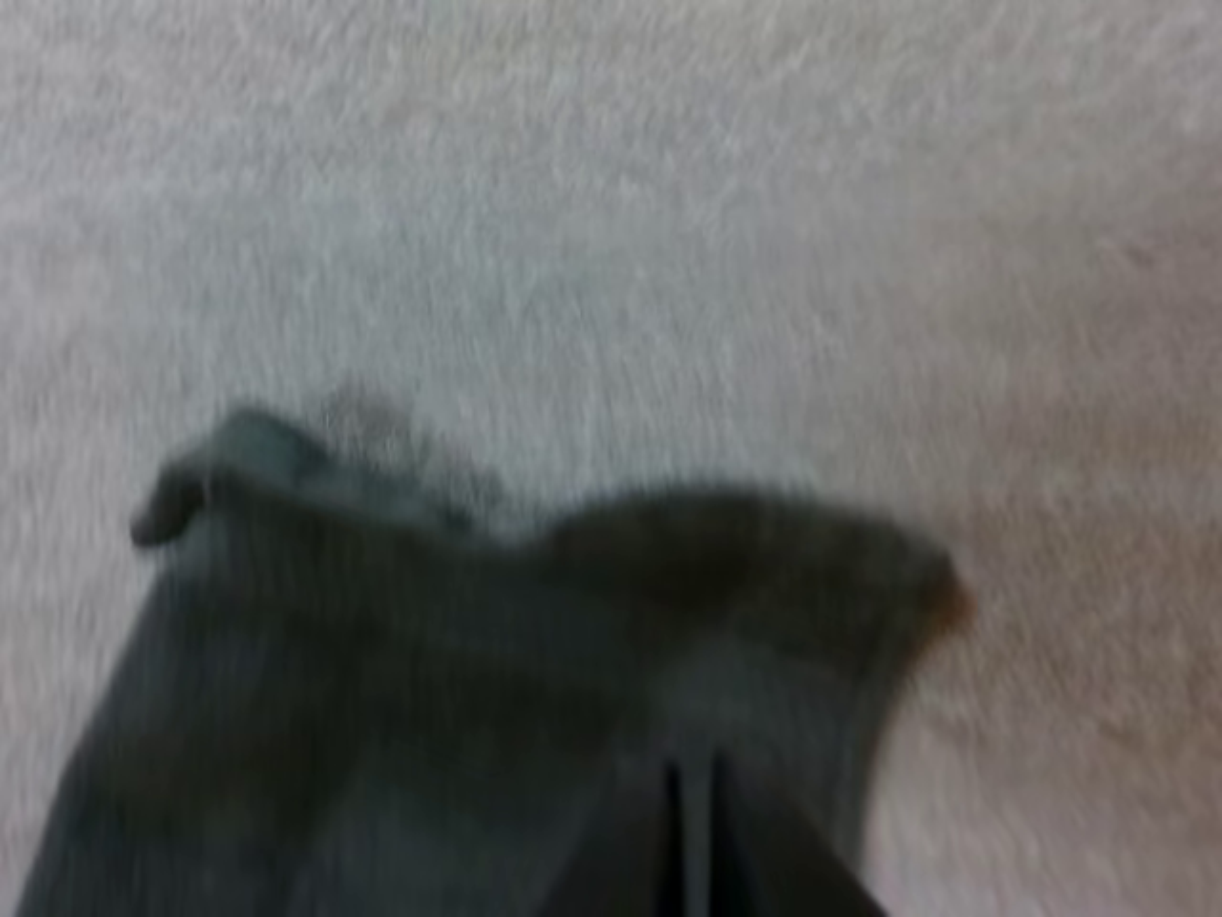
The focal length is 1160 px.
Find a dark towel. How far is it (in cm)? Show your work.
Position in the image: (371, 707)
Edges: (121, 660), (864, 781)
Size in the image = sqrt((864 - 121)**2 + (781 - 660)**2) = 753 px
True size ~ 20.8 cm
Depth = focal length * true size / size in the image = 1160 * 20.8 / 753 = 32.0 cm
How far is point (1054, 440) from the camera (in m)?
0.31
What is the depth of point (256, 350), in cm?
35.4
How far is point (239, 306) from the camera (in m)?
0.36
